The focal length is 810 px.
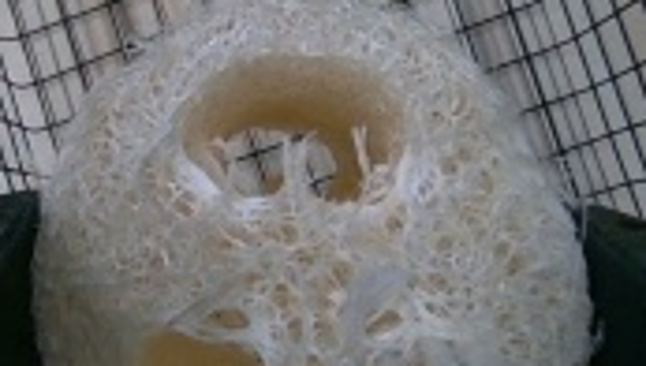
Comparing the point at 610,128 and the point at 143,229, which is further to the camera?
the point at 610,128

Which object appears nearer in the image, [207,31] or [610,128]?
[207,31]

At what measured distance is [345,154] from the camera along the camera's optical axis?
8.7cm

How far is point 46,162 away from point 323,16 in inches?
5.99

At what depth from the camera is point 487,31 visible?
0.743 ft

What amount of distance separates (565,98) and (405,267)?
0.524 ft

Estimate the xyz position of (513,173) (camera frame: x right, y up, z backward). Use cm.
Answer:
(1.9, 0.1, -8.4)

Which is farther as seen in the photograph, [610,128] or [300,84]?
[610,128]

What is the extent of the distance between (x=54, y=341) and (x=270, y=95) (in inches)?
1.38

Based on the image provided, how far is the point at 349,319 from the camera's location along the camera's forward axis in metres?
0.079

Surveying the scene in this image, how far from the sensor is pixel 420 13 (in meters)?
0.226

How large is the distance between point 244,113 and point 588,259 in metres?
0.039

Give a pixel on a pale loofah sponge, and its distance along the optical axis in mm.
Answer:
(308, 281), 79 mm

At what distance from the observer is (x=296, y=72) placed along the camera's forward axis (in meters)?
0.085

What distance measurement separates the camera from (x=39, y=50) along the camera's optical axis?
0.720ft

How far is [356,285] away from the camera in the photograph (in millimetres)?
79

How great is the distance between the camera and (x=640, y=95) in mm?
228

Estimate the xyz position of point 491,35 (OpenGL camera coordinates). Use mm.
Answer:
(44, 40, -227)
